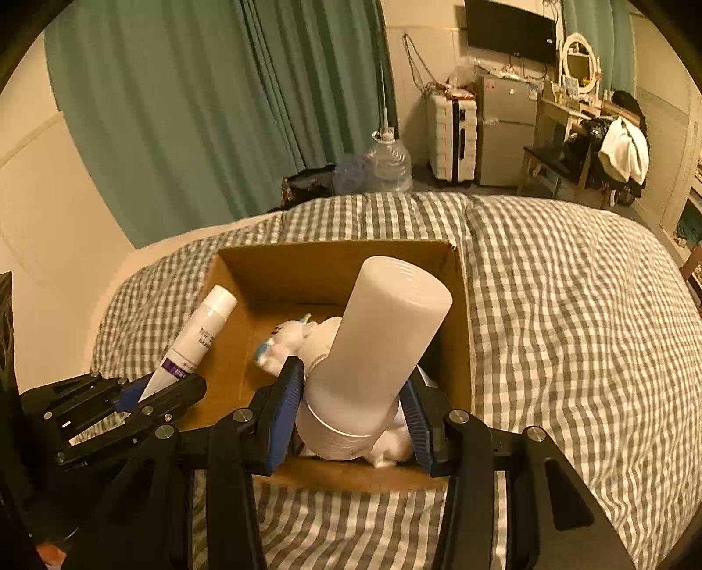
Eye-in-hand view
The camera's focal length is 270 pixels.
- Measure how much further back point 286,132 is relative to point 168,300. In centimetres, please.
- 142.2 cm.
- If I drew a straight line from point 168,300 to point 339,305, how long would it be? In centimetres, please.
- 29.3 cm.
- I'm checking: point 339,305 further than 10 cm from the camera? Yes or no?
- Yes.
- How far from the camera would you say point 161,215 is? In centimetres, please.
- 83.4 cm.
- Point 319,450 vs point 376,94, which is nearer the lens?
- Point 319,450.
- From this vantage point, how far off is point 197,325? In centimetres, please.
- 14.5 cm.
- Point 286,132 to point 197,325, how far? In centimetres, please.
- 212.6 cm.
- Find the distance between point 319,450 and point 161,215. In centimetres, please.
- 109.5 cm.
